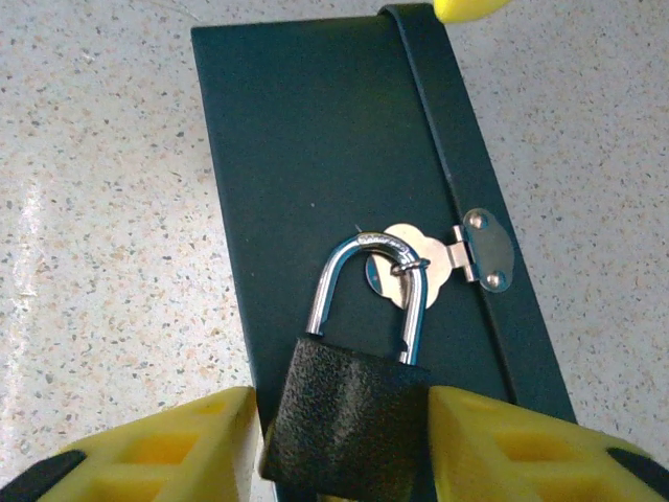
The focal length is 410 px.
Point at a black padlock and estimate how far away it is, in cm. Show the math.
Pixel: (346, 419)
Opposite edges: (296, 348), (427, 386)
Size in pixels = √((427 - 296)² + (386 - 348)²) = 136 px
Actual size ≈ 3.0 cm
Distance from the camera = focal length · actual size / size in pixels = 410 · 3.0 / 136 = 9.0 cm
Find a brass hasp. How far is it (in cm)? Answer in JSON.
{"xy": [487, 250], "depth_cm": 10.8}
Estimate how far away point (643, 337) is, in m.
0.263
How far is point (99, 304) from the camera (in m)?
0.204
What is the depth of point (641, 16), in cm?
34.0
